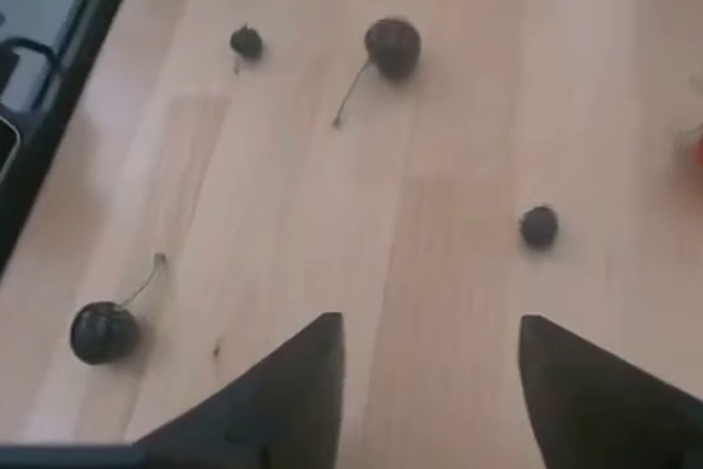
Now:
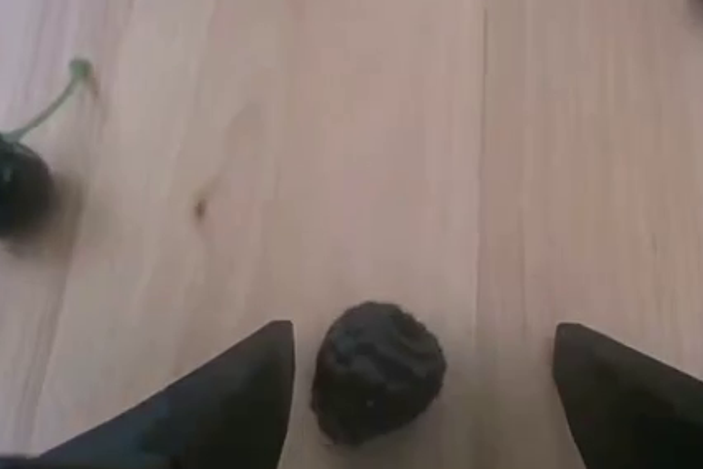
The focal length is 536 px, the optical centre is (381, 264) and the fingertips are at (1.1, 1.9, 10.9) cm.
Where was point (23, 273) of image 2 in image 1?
[118, 384]
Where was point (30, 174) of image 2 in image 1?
[128, 327]
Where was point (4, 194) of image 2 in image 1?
[113, 338]
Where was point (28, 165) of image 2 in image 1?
[128, 323]
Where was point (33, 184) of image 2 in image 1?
[129, 333]
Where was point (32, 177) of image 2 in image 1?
[129, 329]
